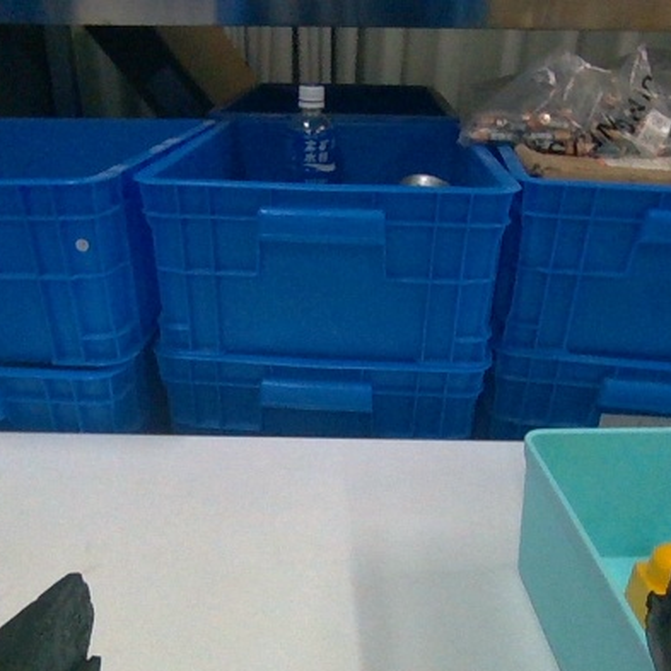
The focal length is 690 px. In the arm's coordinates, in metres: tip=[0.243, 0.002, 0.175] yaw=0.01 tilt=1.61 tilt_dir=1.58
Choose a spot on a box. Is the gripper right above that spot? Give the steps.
Box: at (576, 565)
Where the gripper would land: below the image
Error right in the image: about 0.127 m
Error up in the image: about 0.203 m
Image right, in the arm's axes = (cos(yaw), sin(yaw)) = (cos(0.01), sin(0.01)) = (1.000, 0.010)
Image up, in the arm's axes = (-sin(yaw), cos(yaw)) = (-0.010, 1.000)
Move = error right * image right + error up * image up = 0.127 * (1.000, 0.010) + 0.203 * (-0.010, 1.000) = (0.125, 0.204) m
Goal = tip + move = (0.243, 0.002) + (0.125, 0.204) = (0.368, 0.206) m
Distance to move = sqrt(0.125^2 + 0.204^2) = 0.239 m
Lined up (within 0.02 m)? 0.239 >= 0.02, so no
